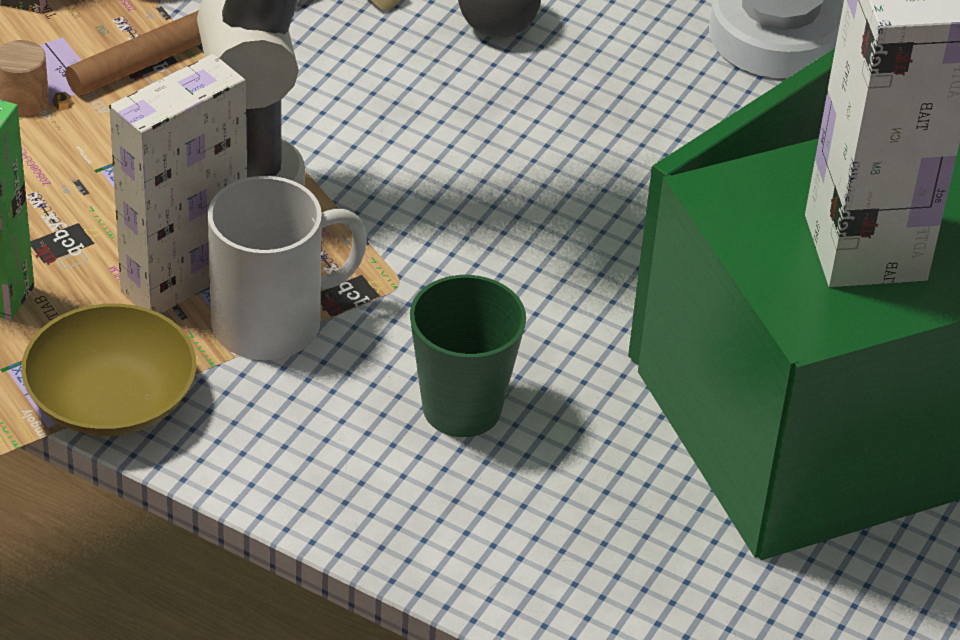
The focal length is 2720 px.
1. How much distance separates the camera from point (162,140)?
[A] 1.01 metres [B] 1.84 metres
[B]
2. Distance of point (793,406) from the lens?
[A] 1.71 metres [B] 3.54 metres [C] 5.11 metres [D] 2.46 metres
[A]
3. Work out how far the box at (174,177) is from the mug at (275,283).
[A] 0.06 metres [B] 0.10 metres
[B]
